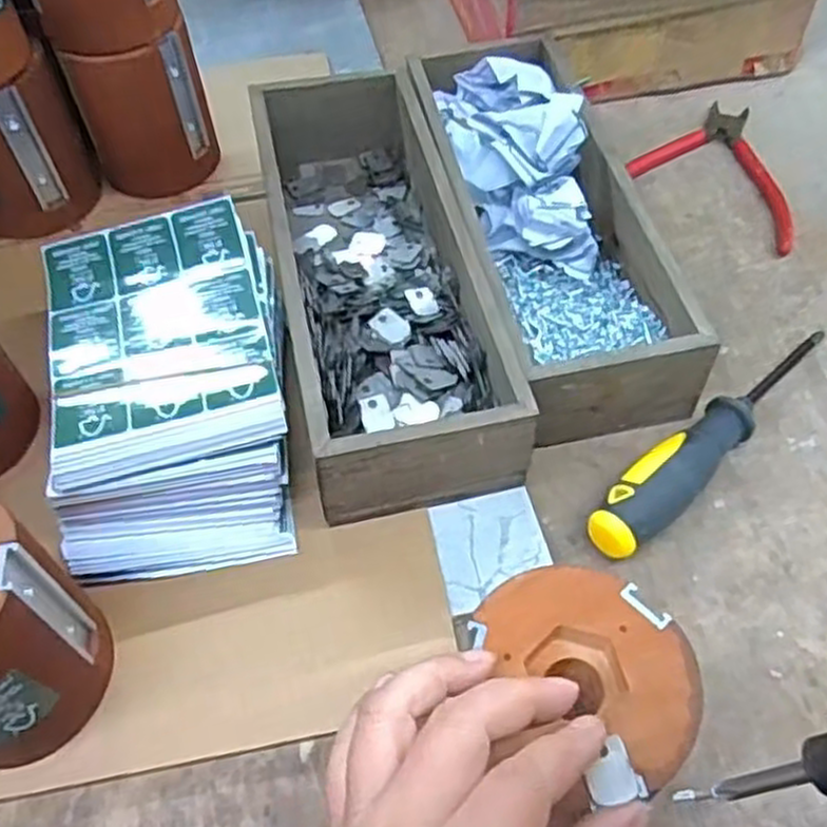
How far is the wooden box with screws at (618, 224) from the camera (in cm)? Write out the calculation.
Opposite edges: (509, 38), (642, 427)
Real size parallel to the image plane ≈ 24.3 cm
Size in pixels = sqrt((642 - 509)^2 + (427 - 38)^2) = 411 px
Focal length ≈ 820 px
Depth = focal length * real size / size in pixels = 820 * 24.3 / 411 = 48.5 cm
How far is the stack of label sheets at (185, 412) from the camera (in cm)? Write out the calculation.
Opposite edges: (153, 215), (175, 576)
Real size parallel to the image plane ≈ 18.2 cm
Size in pixels = sqrt((175 - 153)^2 + (576 - 215)^2) = 362 px
Depth = focal length * real size / size in pixels = 820 * 18.2 / 362 = 41.2 cm
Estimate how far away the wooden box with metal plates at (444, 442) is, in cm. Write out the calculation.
Opposite edges: (355, 75), (439, 504)
Real size parallel to the image plane ≈ 24.5 cm
Size in pixels = sqrt((439 - 355)^2 + (504 - 75)^2) = 437 px
Depth = focal length * real size / size in pixels = 820 * 24.5 / 437 = 46.0 cm
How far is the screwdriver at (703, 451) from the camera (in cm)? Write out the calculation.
Opposite edges: (597, 551), (819, 330)
Real size parallel to the image plane ≈ 16.0 cm
Size in pixels = sqrt((819 - 597)^2 + (551 - 330)^2) = 313 px
Depth = focal length * real size / size in pixels = 820 * 16.0 / 313 = 41.9 cm
